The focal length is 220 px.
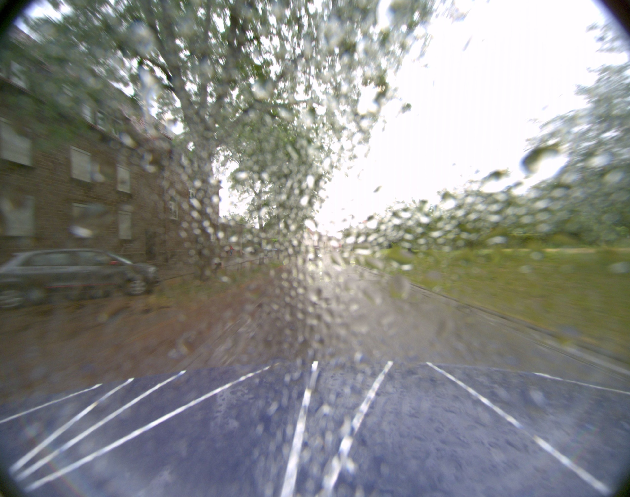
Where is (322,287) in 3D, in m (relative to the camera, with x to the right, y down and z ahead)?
(0.28, 1.56, 9.32)

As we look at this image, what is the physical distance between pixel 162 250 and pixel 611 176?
1002 inches

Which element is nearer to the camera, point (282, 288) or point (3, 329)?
point (3, 329)

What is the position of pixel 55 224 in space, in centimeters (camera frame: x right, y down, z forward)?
(-1329, -134, 1125)

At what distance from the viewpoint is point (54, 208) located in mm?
11227

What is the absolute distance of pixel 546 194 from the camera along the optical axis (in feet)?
23.0

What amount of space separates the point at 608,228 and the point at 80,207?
39785 mm

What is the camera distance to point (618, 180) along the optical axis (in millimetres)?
5362

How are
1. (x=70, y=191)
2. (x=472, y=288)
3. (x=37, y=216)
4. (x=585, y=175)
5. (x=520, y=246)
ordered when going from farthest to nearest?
1. (x=520, y=246)
2. (x=70, y=191)
3. (x=37, y=216)
4. (x=472, y=288)
5. (x=585, y=175)

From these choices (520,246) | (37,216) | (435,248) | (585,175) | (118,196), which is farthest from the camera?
(435,248)

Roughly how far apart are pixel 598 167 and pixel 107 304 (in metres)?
14.3

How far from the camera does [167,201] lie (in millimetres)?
19600

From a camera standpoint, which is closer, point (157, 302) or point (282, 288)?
point (157, 302)

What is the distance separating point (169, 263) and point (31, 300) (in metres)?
14.6

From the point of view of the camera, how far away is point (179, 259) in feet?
69.8

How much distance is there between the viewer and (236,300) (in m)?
7.15

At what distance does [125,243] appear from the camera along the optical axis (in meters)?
15.4

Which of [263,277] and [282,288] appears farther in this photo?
[263,277]

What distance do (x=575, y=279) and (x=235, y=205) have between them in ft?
55.8

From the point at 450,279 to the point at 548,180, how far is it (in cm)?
483

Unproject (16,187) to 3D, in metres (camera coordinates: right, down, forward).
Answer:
(-13.26, -2.81, 9.80)

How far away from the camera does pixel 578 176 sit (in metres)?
6.26

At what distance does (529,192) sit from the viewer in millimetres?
8231
